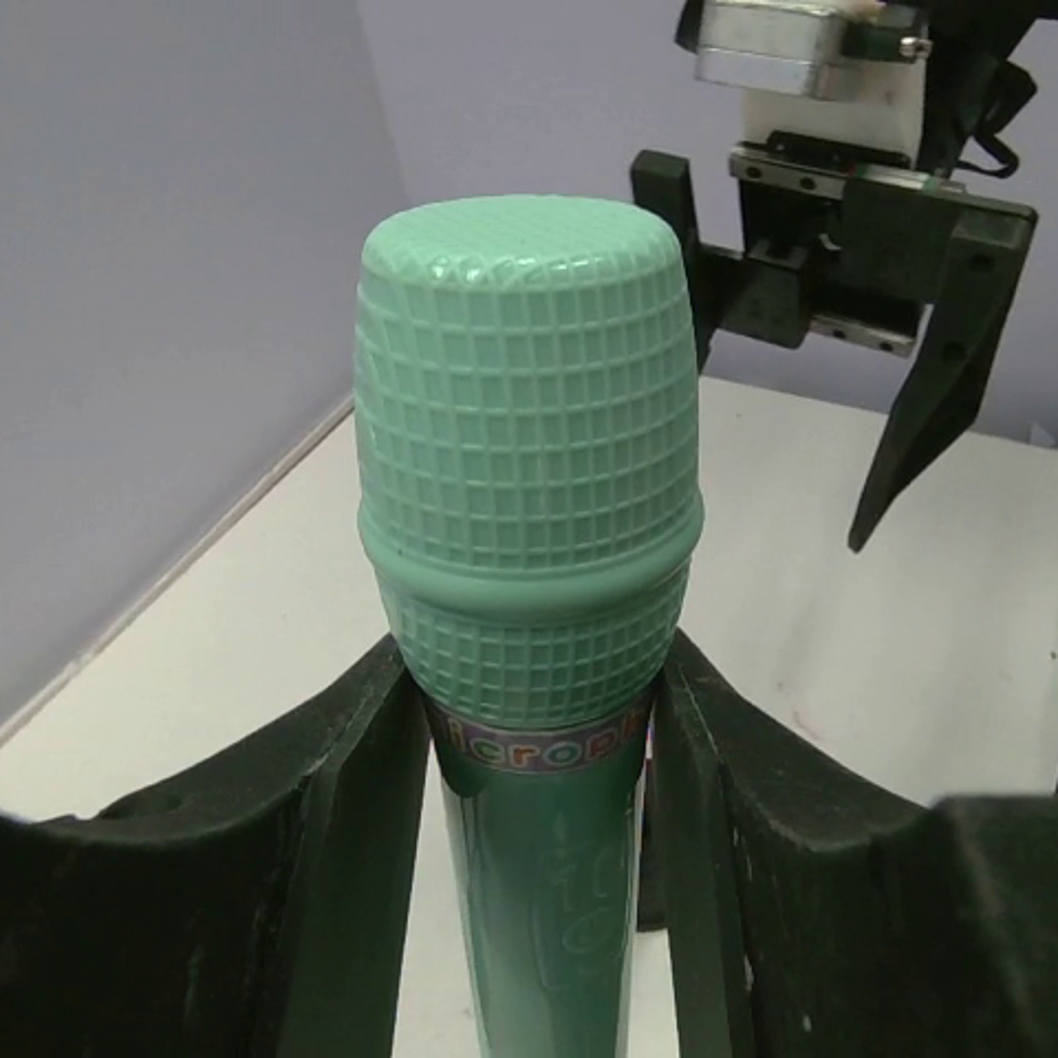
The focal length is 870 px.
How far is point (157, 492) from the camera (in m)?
0.757
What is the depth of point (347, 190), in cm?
85.9
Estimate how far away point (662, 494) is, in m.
0.105
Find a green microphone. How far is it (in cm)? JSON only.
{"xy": [527, 364], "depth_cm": 9.0}
